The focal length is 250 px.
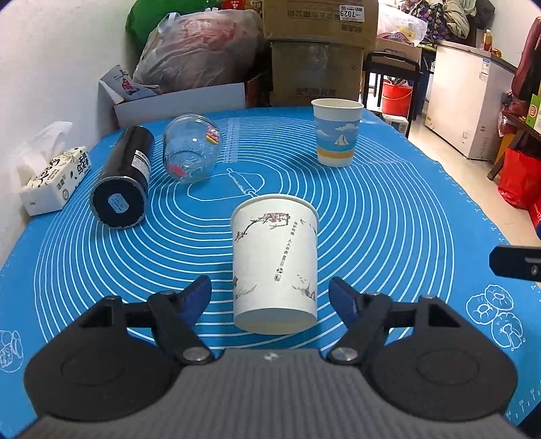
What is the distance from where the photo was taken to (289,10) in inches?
15.79

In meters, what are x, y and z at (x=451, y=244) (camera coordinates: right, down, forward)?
(0.191, 0.025, 0.217)

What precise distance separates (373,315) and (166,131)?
0.313m

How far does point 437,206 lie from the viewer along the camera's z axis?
26.6 cm

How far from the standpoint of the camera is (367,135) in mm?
429

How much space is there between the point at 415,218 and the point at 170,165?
29.3 centimetres

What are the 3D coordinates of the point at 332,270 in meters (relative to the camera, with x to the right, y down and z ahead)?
(0.051, 0.042, 0.206)

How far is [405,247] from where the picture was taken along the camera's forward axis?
0.220 metres

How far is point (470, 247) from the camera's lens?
0.211m

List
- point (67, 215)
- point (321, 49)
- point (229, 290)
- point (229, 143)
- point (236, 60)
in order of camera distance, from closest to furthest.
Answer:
point (229, 290) < point (67, 215) < point (229, 143) < point (321, 49) < point (236, 60)

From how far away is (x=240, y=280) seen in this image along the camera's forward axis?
0.141m

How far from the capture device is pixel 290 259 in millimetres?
140

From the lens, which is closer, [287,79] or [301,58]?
[301,58]

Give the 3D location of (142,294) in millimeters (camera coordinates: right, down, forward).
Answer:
(-110, 63, 189)

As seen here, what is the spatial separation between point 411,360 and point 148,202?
311 mm

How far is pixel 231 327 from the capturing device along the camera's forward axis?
0.554 feet

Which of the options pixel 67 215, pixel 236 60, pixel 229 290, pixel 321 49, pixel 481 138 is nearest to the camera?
pixel 229 290

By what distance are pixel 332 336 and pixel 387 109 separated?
2.347 metres

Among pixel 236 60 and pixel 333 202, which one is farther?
pixel 236 60

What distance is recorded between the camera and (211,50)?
0.525 metres

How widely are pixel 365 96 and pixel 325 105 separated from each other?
441 mm

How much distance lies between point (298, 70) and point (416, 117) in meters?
1.984

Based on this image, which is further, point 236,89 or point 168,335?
point 236,89
